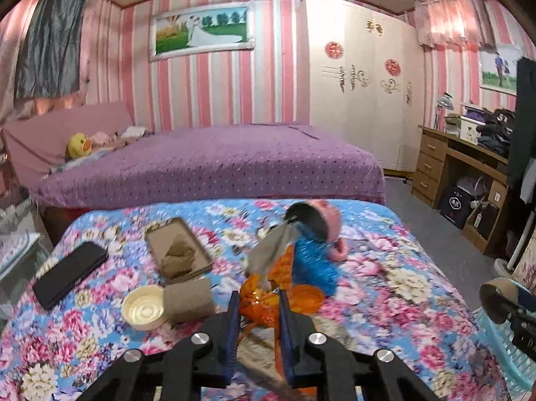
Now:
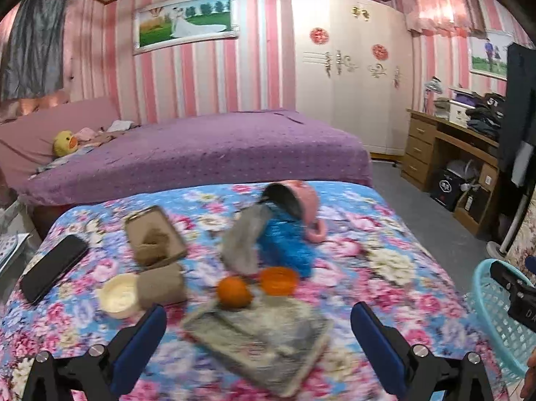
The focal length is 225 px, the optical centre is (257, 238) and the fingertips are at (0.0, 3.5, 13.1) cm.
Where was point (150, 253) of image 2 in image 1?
[176, 266]
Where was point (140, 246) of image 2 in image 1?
[166, 259]
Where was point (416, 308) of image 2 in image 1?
[431, 325]
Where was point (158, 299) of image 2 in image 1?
[188, 313]
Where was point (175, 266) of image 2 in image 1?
[205, 281]
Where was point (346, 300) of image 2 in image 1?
[368, 318]
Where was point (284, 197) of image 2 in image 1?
[311, 217]
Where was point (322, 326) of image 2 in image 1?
[347, 344]
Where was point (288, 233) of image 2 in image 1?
[315, 252]
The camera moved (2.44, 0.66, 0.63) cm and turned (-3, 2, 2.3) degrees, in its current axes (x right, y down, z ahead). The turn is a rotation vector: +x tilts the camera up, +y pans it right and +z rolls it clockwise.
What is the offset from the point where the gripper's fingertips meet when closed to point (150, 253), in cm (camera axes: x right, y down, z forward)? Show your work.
Match in image 1: (176, 266)
Lens distortion: too large to triangulate
Depth ≈ 25.8 cm
Right of the camera ≈ -13.3 cm
Down from the camera ≈ 2.0 cm
From the fingertips = (right, down, depth) − fingertips = (-13.3, 2.0, 25.8) − (0.0, 3.5, 13.1) = (-13.3, -1.5, 12.7) cm
Between the fingers? no
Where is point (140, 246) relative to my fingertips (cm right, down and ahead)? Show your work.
Match in image 1: (166, 259)
Lens distortion: too large to triangulate
Depth ≈ 26.0 cm
Right of the camera ≈ -15.0 cm
Down from the camera ≈ 1.1 cm
From the fingertips = (right, down, depth) − fingertips = (-15.0, 1.1, 26.0) − (0.0, 3.5, 13.1) = (-15.0, -2.4, 12.9) cm
Between the fingers? no
